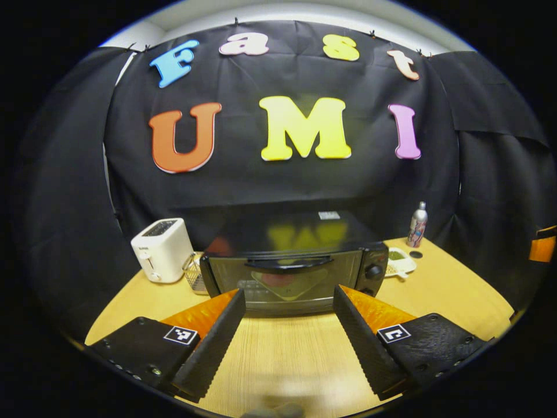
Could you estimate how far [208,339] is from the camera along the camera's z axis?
0.221ft

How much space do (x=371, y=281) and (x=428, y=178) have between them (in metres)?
0.709

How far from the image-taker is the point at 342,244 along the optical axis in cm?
28.7

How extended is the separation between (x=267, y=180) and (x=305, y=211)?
0.181 metres

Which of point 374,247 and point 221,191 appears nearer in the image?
point 374,247

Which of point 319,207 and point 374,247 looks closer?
point 374,247

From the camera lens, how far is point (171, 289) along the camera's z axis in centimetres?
40.3

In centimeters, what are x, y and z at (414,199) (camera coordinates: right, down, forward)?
(60.0, -5.3, 66.1)

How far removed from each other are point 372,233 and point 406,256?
0.277m

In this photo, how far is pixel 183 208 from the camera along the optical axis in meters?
0.624

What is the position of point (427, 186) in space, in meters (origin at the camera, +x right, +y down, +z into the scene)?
(0.687, -0.124, 0.648)

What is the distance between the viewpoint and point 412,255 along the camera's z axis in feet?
1.558

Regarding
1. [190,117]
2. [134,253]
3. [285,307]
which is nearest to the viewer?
[285,307]

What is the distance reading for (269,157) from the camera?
61.1 cm

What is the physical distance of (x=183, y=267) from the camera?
388mm

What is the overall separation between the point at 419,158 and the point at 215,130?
84.0cm

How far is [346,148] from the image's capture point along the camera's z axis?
2.028ft

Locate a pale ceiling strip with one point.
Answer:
(292, 11)
